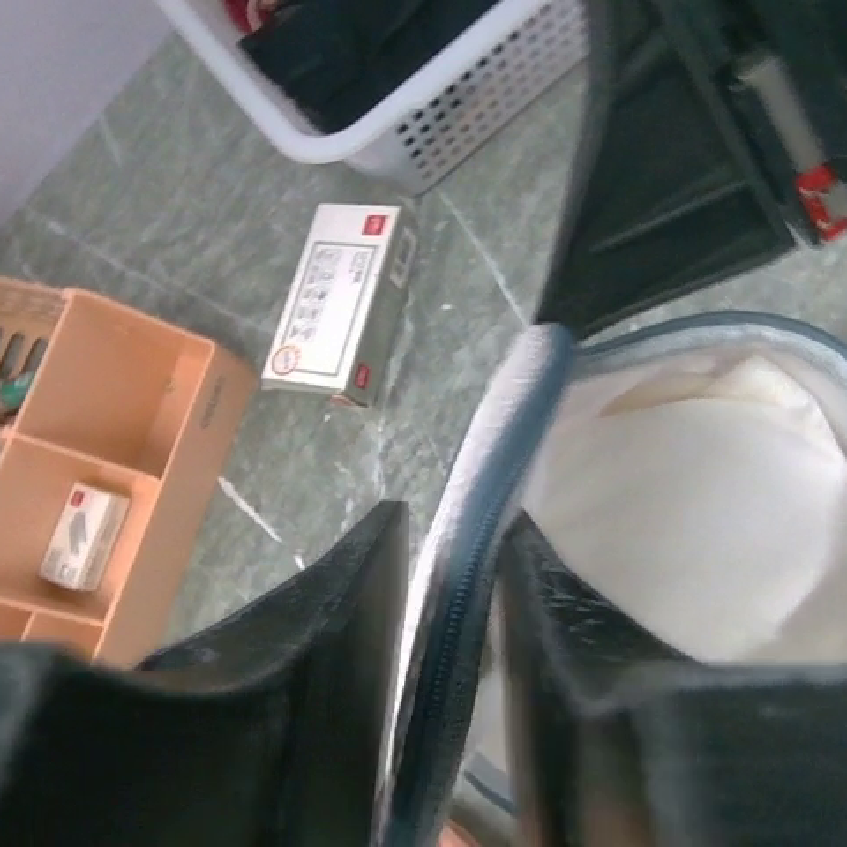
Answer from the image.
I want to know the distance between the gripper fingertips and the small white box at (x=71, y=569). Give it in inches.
Measured from the fingertips, the small white box at (x=71, y=569) is 13.6 inches away.
